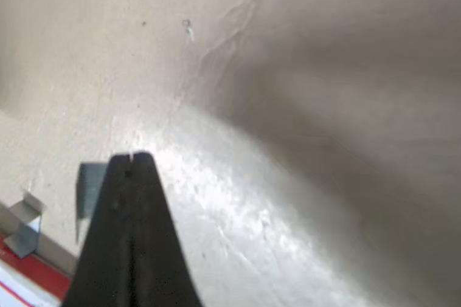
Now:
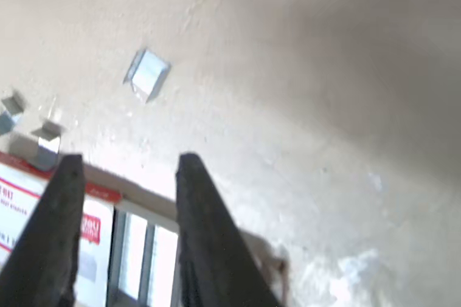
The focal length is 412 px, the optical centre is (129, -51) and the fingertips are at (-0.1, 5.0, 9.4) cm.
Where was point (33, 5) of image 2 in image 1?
[12, 54]
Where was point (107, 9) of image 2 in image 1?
[88, 70]
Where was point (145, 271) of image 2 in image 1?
out of view
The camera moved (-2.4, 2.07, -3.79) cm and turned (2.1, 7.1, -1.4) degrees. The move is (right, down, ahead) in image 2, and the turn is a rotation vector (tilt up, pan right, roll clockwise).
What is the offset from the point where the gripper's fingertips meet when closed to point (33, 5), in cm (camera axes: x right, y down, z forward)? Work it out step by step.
Match in image 1: (12, 54)
Lens distortion: small
Corrected for the turn = (12, 54) rotated by (-2.1, -7.1, 1.4) degrees = (-50, 72)
Shift in x = -50 - 33 = -83 px
Pixels from centre = -50 - 129 = -179 px
Depth = (focal length × move right - pixels from centre × move ahead) / shift = (412 × (-2.4) - (-179) × (-3.79)) / (-83) = (-988.8 - 678.41) / (-83) = -1667.21 / (-83) = 20.1 cm
Right of the camera = (x - centre x) × depth / focal length = (33 - 129) × 20.1 / 412 = -4.7 cm
Down from the camera = (y - centre y) × depth / focal length = (5 - (-51)) × 20.1 / 412 = 2.7 cm
Offset = (right, down, depth) - fingertips = (-4.7, 2.7, 20.1) - (-0.1, 5.0, 9.4) = (-4.6, -2.3, 10.7) cm
Between the fingers? no
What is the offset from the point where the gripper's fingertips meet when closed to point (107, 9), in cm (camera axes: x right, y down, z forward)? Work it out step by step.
Match in image 1: (88, 70)
Lens distortion: small
Corrected for the turn = (88, 70) rotated by (-2.1, -7.1, 1.4) degrees = (31, 88)
Shift in y = 88 - 9 = 79 px
Pixels from centre = 88 - (-51) = 139 px
Depth = (focal length × move down - pixels from centre × move ahead) / shift = (412 × 2.07 - 139 × (-3.79)) / 79 = (852.84 - (-526.81)) / 79 = 1379.65 / 79 = 17.5 cm
Right of the camera ≈ -0.9 cm
Down from the camera ≈ 2.4 cm
Offset = (right, down, depth) - fingertips = (-0.9, 2.4, 17.5) - (-0.1, 5.0, 9.4) = (-0.8, -2.6, 8.1) cm
Between the fingers? no
